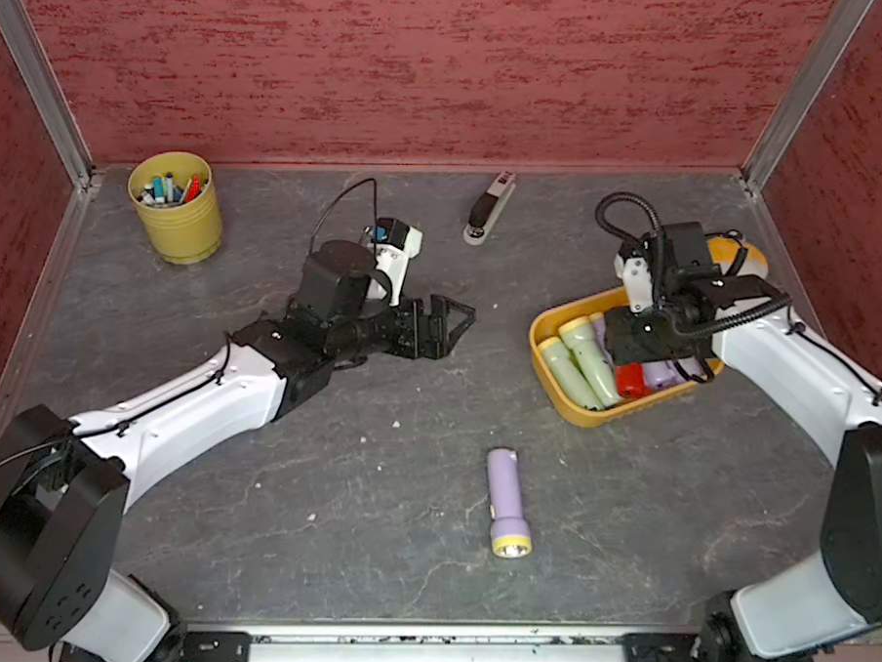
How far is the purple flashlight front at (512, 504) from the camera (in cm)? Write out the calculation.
Opposite edges: (512, 449), (512, 558)
Real size: about 12.4 cm
Size in the image = 558 - 449 = 109 px
Focal length: about 710 px
Distance from the camera = focal length * real size / size in the image = 710 * 12.4 / 109 = 80.8 cm
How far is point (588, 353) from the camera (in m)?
0.955
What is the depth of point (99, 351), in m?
1.009
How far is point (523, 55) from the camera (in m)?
1.075
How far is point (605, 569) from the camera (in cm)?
82.6
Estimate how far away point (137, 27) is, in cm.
104.5
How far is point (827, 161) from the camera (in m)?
1.087
